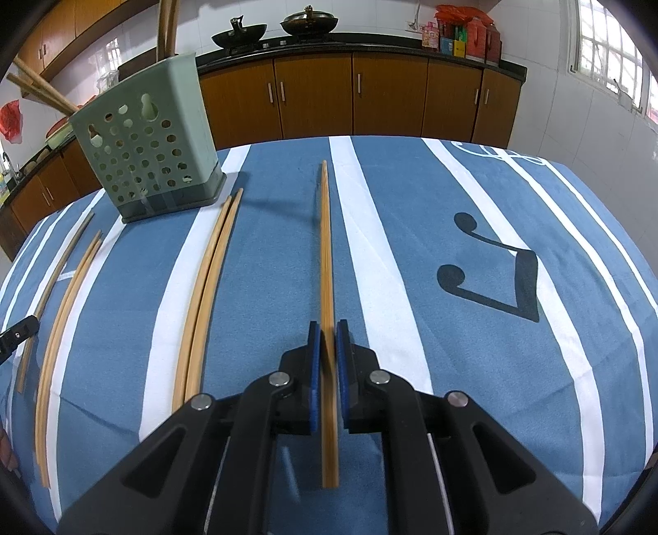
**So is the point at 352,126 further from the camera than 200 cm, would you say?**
No

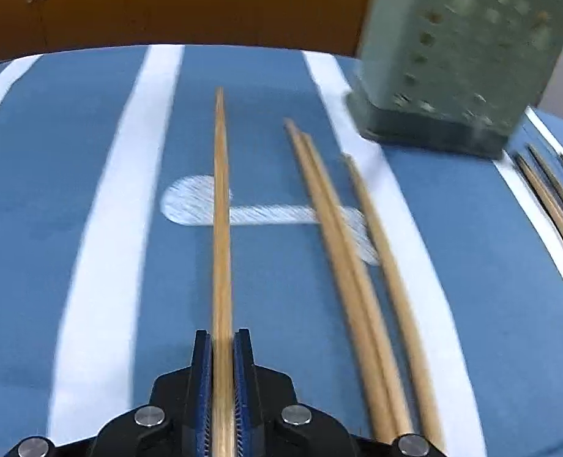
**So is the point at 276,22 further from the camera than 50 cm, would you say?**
Yes

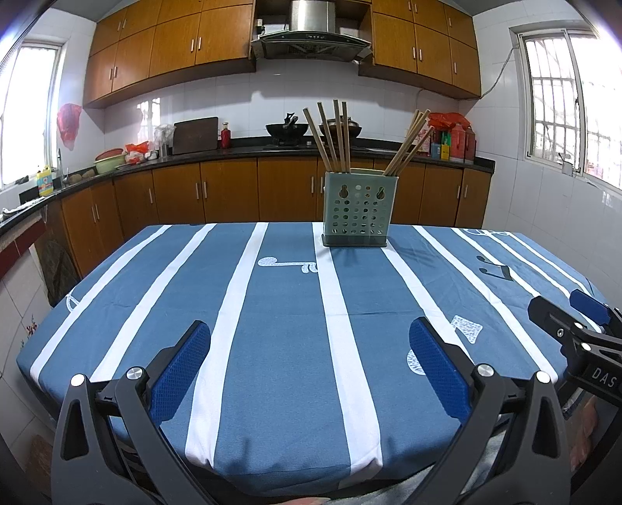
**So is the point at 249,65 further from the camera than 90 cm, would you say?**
Yes

